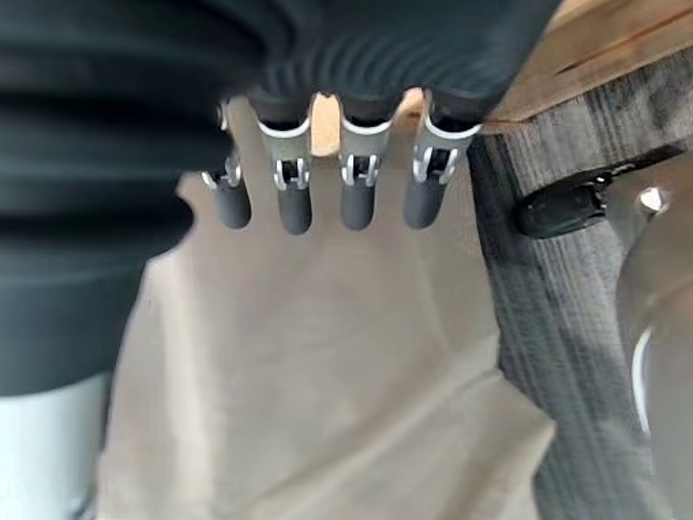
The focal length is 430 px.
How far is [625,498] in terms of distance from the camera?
2.397 feet

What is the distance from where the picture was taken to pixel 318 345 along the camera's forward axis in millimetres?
332

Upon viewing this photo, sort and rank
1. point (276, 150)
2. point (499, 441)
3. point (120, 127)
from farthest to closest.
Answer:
point (499, 441) > point (276, 150) > point (120, 127)

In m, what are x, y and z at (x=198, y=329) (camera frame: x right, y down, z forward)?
(-0.095, 0.044, 0.265)

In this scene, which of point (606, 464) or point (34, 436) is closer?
point (34, 436)

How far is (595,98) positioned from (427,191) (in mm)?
565

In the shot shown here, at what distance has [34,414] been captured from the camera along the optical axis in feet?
0.185

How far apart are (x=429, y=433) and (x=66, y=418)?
39.7 cm

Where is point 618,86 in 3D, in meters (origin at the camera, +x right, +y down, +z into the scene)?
(0.333, -0.212, 0.593)

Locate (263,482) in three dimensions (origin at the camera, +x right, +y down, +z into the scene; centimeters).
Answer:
(-5.5, 15.0, 27.5)

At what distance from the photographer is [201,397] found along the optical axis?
25.8 centimetres

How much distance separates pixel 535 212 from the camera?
2.081 feet

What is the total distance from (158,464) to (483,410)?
0.374 metres

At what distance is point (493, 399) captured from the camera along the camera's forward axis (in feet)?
1.697

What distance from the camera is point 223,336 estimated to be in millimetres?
275

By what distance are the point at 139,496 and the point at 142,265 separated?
0.749 feet

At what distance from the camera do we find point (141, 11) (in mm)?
44

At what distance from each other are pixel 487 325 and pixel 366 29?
1.691 ft

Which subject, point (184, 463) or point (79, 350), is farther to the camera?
point (184, 463)

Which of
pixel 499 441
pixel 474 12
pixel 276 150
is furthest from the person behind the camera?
pixel 499 441

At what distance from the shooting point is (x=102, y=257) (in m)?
0.053

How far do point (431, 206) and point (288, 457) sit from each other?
0.723ft
